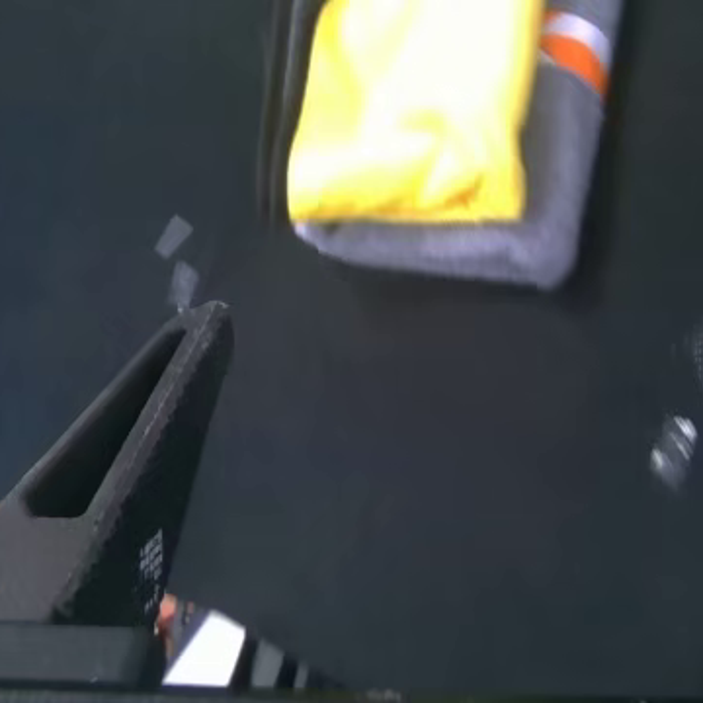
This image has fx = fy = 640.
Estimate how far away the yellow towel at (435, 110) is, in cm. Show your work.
Physical size ≈ 11.2 cm
Edge pixels: (302, 108), (523, 112)
Size in the image = √((523 − 302)² + (112 − 108)²) = 221 px
Depth = focal length × physical size / size in the image = 640 × 11.2 / 221 = 32.4 cm
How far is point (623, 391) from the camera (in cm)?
33.0
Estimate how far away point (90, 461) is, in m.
0.090
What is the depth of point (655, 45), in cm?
35.9
